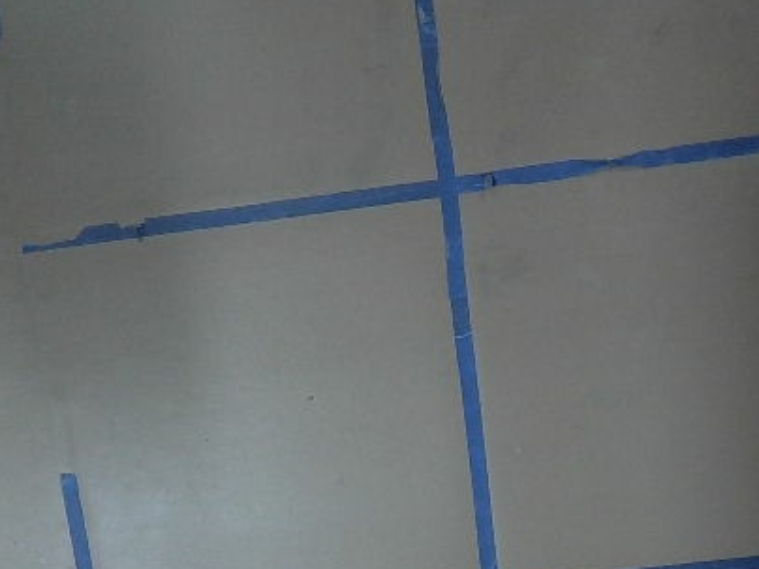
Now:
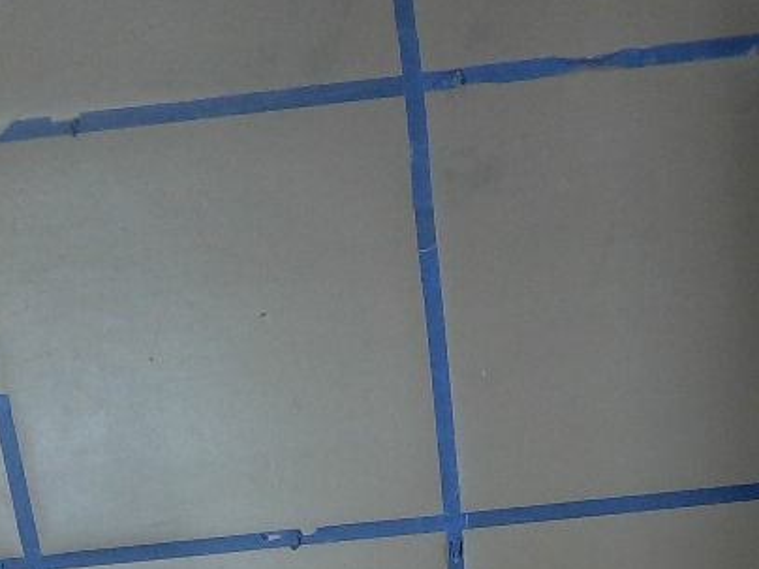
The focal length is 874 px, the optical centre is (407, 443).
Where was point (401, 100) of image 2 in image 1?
[436, 201]
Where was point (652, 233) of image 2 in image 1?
[674, 318]
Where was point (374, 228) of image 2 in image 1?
[413, 317]
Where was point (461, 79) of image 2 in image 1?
[491, 182]
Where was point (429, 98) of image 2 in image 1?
[462, 199]
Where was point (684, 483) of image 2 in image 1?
[714, 553]
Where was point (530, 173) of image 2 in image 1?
[558, 265]
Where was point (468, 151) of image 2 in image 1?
[500, 246]
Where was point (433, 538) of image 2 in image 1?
out of view
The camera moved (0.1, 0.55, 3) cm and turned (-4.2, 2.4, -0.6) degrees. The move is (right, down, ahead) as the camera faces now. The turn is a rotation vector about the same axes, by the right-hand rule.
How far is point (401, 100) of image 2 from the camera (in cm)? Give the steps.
Match in image 1: (436, 201)
Lens distortion: small
Without the rotation = (436, 201) rotated by (4.2, -2.4, 0.6) degrees = (403, 131)
Shift in y = 131 − 100 = 31 px
Pixels from centre = 131 − 443 = -312 px
Depth = (focal length × move down − pixels from centre × move ahead) / shift = (874 × 0.55 − (-312) × 3) / 31 = (480.7 − (-936)) / 31 = 1416.7 / 31 = 45.7 cm
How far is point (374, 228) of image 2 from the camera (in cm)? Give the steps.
Match in image 1: (413, 317)
Lens distortion: small
Without the rotation = (413, 317) rotated by (4.2, -2.4, 0.6) degrees = (378, 251)
Shift in y = 251 − 228 = 23 px
Pixels from centre = 251 − 443 = -192 px
Depth = (focal length × move down − pixels from centre × move ahead) / shift = (874 × 0.55 − (-192) × 3) / 23 = (480.7 − (-576)) / 23 = 1056.7 / 23 = 45.9 cm
